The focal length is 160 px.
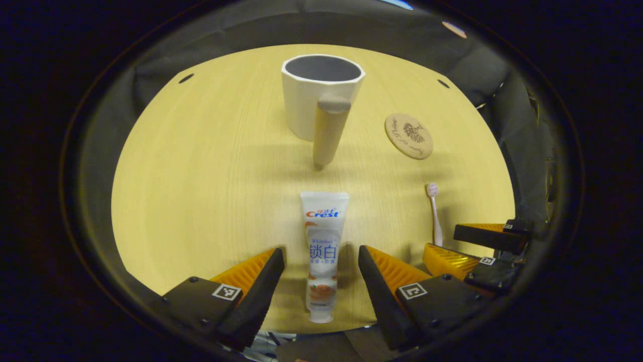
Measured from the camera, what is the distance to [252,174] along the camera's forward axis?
0.18 metres

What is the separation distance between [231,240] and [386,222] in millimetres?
189

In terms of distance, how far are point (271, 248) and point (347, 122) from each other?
217 millimetres

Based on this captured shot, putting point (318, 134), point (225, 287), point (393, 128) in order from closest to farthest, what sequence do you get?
point (225, 287)
point (318, 134)
point (393, 128)

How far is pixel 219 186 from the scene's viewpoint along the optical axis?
173 millimetres

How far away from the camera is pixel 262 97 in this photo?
0.22 meters

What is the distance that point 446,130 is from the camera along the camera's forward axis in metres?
0.25

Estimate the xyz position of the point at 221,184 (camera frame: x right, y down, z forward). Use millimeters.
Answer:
(-125, -2, 174)

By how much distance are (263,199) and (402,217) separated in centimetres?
17.4

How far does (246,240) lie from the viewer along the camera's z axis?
160 millimetres

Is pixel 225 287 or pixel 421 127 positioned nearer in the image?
pixel 225 287

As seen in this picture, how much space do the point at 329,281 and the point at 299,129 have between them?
19.8cm

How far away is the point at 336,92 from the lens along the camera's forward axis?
125mm

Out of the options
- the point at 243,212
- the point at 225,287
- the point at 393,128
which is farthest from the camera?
the point at 393,128

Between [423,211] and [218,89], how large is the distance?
0.44 m

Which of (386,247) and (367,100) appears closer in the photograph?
(386,247)

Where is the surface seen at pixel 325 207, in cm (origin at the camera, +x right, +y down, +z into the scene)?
(0.4, 2.7, 17.2)

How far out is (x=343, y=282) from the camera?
0.16 metres

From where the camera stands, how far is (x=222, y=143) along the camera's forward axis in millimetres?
189

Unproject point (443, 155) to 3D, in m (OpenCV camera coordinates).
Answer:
(0.223, -0.063, 0.229)

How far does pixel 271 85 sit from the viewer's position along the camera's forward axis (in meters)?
0.23

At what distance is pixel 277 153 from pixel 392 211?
0.551 ft
